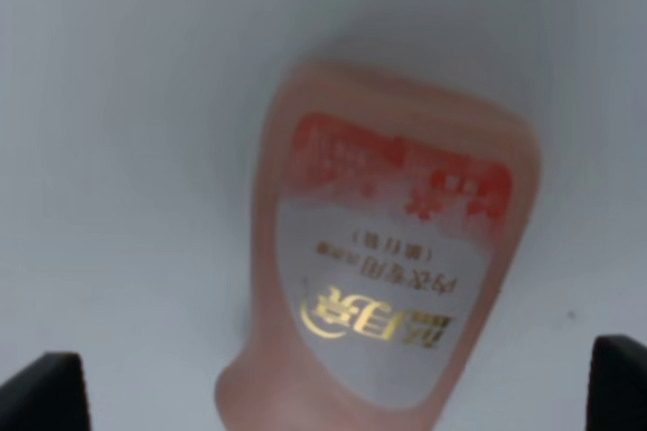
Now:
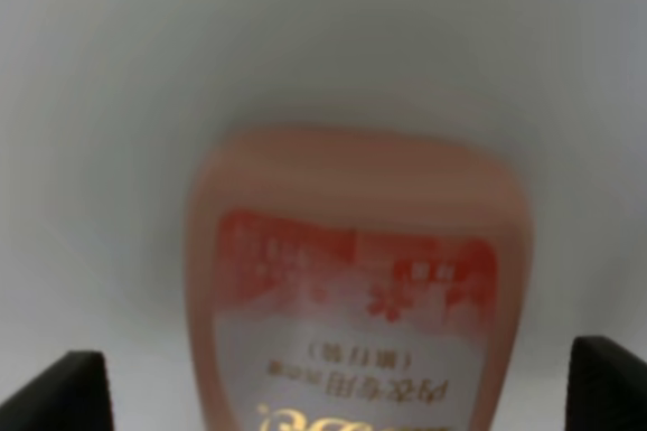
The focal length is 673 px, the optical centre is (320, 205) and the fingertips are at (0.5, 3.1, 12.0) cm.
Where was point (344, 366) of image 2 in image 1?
[378, 252]
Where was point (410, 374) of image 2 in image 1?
[429, 267]
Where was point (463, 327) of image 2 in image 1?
[477, 235]
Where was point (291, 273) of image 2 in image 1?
[350, 170]
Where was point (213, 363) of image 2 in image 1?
[271, 239]
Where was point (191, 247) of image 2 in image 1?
[269, 144]
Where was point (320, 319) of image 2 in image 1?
[366, 211]
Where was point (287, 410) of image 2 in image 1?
[326, 284]
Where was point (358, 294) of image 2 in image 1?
[400, 195]
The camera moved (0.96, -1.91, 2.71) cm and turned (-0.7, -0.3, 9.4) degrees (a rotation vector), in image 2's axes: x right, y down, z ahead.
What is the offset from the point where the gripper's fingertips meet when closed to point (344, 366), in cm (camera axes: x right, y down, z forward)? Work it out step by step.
In image 1: (378, 252)
Lens distortion: small
Corrected for the turn = (378, 252) rotated by (0.7, 0.3, -9.4) degrees = (388, 233)
Parallax in y = 233 − 366 = -133 px
Pixels from centre = 233 − 205 = 28 px
Depth = (focal length × move down − pixels from centre × move ahead) / parallax = (673 × (-1.91) − 28 × 2.71) / (-133) = (-1285.43 − 75.88) / (-133) = -1361.31 / (-133) = 10.2 cm
Right of the camera = (x − centre x) × depth / focal length = (344 − 320) × 10.2 / 673 = 0.4 cm
Down from the camera = (y − centre y) × depth / focal length = (366 − 205) × 10.2 / 673 = 2.4 cm
From the fingertips = (right, down, depth) − fingertips = (0.4, 2.4, 10.2) − (0.5, 3.1, 12.0) = (-0.1, -0.7, -1.8) cm
If I closed now, would that point be between the fingertips? maybe
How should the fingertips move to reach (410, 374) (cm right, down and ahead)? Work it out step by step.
In image 1: (429, 267)
Lens distortion: small
Corrected for the turn = (429, 267) rotated by (0.7, 0.3, -9.4) degrees = (440, 240)
Parallax in y = 240 − 374 = -134 px
Pixels from centre = 240 − 205 = 35 px
Depth = (focal length × move down − pixels from centre × move ahead) / parallax = (673 × (-1.91) − 35 × 2.71) / (-134) = (-1285.43 − 94.85) / (-134) = -1380.28 / (-134) = 10.3 cm
Right of the camera = (x − centre x) × depth / focal length = (410 − 320) × 10.3 / 673 = 1.4 cm
Down from the camera = (y − centre y) × depth / focal length = (374 − 205) × 10.3 / 673 = 2.6 cm
From the fingertips = (right, down, depth) − fingertips = (1.4, 2.6, 10.3) − (0.5, 3.1, 12.0) = (0.9, -0.5, -1.7) cm
If I closed now, would that point be between the fingertips? maybe
